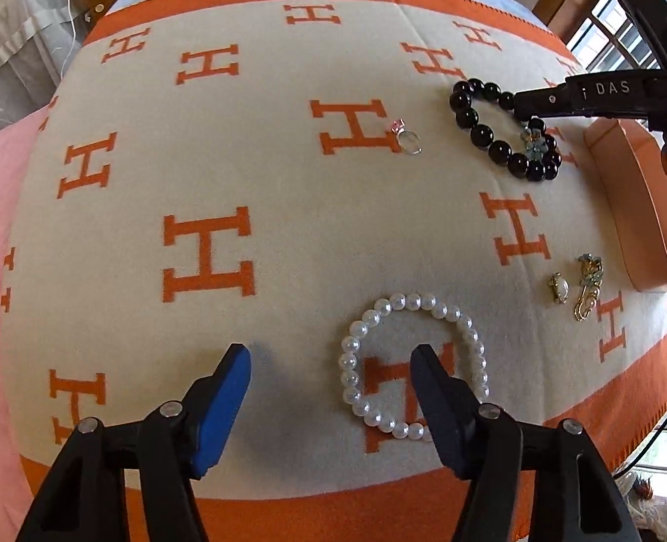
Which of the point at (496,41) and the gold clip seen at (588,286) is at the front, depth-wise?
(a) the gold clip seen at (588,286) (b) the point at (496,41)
a
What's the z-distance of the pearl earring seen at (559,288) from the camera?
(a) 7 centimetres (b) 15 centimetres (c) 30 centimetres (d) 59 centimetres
b
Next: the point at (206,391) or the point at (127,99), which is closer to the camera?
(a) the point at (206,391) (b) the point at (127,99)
a
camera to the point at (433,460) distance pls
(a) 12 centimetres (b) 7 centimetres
a
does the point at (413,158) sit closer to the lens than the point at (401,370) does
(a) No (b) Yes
a
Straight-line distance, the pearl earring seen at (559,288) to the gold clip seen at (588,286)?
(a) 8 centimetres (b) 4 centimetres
b
